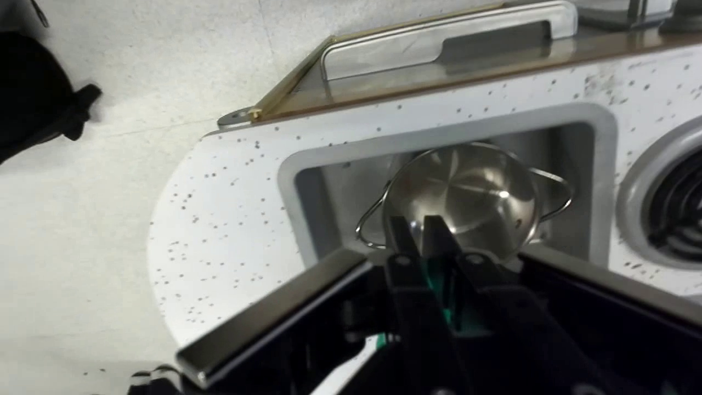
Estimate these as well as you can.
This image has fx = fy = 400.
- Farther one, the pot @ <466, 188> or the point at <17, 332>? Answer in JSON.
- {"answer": "point at <17, 332>"}
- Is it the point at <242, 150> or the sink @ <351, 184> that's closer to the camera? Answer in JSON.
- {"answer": "point at <242, 150>"}
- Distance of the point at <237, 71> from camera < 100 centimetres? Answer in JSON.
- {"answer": true}
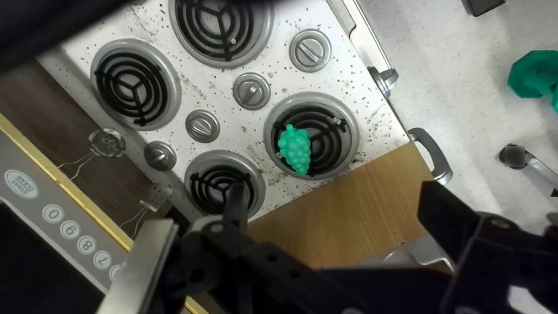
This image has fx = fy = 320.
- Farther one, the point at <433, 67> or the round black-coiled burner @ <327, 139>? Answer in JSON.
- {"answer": "point at <433, 67>"}
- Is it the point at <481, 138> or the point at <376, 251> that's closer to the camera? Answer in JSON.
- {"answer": "point at <376, 251>"}
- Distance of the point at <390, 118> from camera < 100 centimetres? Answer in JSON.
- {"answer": true}
